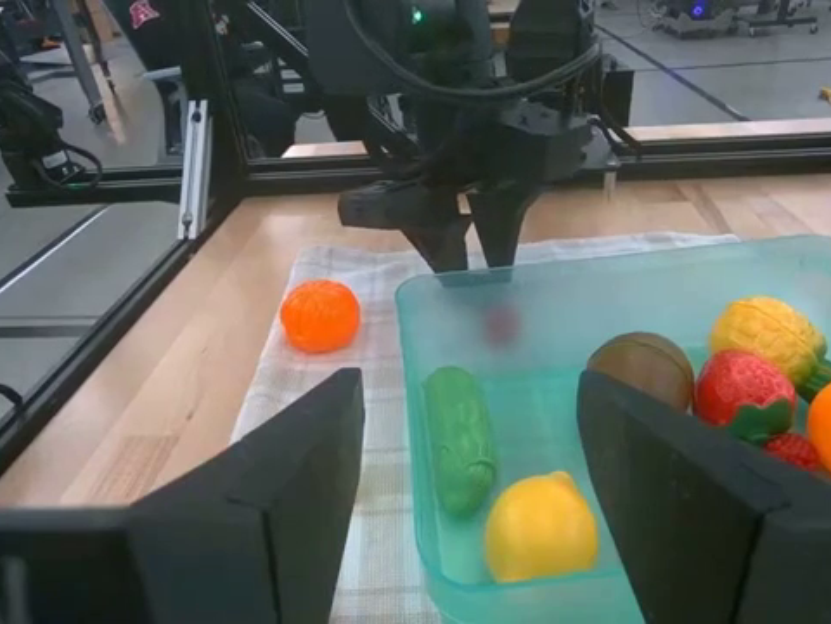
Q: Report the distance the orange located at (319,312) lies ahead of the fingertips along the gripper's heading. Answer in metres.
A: The orange located at (319,312): 0.242 m.
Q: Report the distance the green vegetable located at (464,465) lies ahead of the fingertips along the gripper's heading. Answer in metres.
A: The green vegetable located at (464,465): 0.117 m.
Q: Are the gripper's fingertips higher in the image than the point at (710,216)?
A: No.
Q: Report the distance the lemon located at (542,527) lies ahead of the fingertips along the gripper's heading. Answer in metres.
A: The lemon located at (542,527): 0.069 m.
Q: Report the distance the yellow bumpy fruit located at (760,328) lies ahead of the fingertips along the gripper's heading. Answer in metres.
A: The yellow bumpy fruit located at (760,328): 0.176 m.
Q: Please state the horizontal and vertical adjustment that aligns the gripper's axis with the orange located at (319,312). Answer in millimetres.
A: The in-plane displacement from the gripper axis to the orange located at (319,312) amounts to 75 mm to the left and 74 mm down.
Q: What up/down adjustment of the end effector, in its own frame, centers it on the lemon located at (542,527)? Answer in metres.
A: In the tool frame, the vertical correction needed to align with the lemon located at (542,527) is 0.092 m down.
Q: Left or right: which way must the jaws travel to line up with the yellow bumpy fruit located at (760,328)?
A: Right, I think.
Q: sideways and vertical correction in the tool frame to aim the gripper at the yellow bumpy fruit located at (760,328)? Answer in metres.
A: It's 0.169 m to the right and 0.057 m down in the gripper's frame.
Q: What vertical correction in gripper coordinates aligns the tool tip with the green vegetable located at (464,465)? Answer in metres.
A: The up/down move of the end effector in its own frame that lines it up with the green vegetable located at (464,465) is 0.100 m down.
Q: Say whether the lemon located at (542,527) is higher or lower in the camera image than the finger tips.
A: The lemon located at (542,527) is lower in the camera image.
